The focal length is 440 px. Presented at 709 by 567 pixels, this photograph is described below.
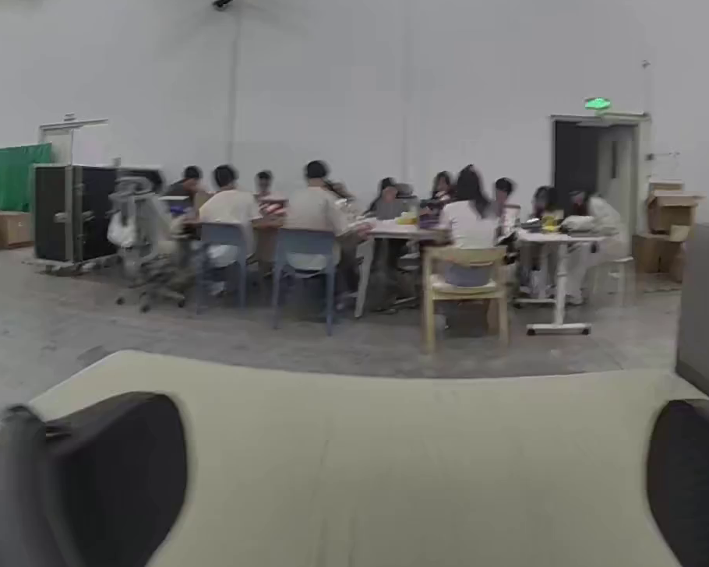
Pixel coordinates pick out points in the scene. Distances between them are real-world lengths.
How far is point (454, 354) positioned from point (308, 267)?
1245 mm

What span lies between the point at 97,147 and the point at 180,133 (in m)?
1.680

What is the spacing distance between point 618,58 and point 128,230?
21.553ft

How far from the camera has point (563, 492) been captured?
0.801 m

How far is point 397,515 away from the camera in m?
0.799

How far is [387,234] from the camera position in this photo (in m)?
3.618

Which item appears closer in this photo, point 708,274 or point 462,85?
point 708,274

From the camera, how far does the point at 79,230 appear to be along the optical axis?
4.646 metres

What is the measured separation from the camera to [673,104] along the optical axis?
5.054 m

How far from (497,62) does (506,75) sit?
0.231m

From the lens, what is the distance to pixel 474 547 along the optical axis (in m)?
0.697

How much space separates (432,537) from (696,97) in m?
7.336

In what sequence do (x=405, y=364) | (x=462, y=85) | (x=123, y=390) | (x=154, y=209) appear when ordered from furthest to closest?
(x=462, y=85), (x=154, y=209), (x=405, y=364), (x=123, y=390)

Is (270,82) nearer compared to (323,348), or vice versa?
(323,348)

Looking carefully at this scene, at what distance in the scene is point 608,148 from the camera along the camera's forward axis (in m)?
5.849

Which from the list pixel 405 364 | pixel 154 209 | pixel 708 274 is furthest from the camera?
pixel 154 209

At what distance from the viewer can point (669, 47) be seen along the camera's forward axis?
4.836 m

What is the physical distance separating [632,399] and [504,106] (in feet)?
17.338

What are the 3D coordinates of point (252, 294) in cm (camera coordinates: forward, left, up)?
(450.8, 104.7, -12.8)

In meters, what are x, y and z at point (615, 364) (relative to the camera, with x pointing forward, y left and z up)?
(2.489, -1.625, -0.584)

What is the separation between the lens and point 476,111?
5.521 m

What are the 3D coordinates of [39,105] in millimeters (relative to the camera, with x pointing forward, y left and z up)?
(6461, 5951, 2852)

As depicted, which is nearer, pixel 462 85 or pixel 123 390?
pixel 123 390
